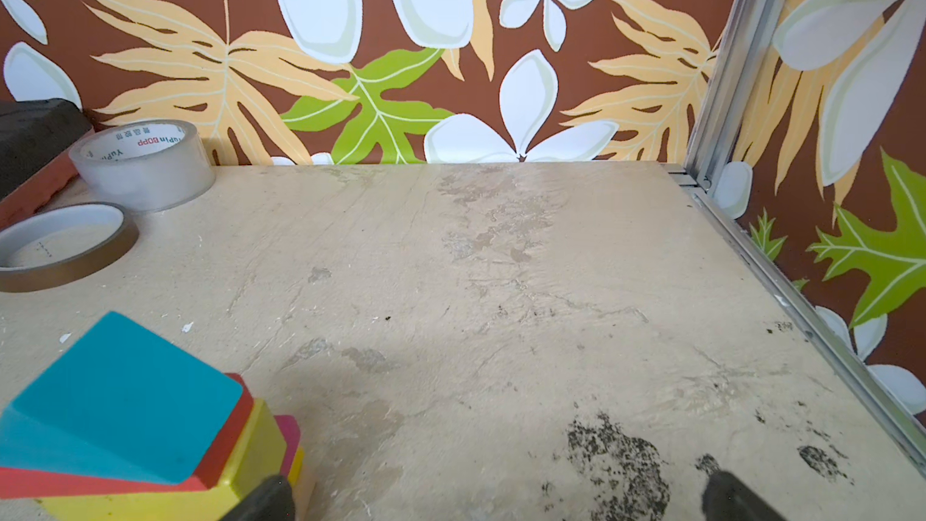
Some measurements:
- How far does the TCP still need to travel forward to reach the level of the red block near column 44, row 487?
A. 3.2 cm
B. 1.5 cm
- B
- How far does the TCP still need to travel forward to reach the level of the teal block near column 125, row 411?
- 1.8 cm
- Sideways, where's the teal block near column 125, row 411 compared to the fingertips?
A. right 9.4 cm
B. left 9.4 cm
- B
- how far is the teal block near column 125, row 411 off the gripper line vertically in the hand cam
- Up 0.8 cm
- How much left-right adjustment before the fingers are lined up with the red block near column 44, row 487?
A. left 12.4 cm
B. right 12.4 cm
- A
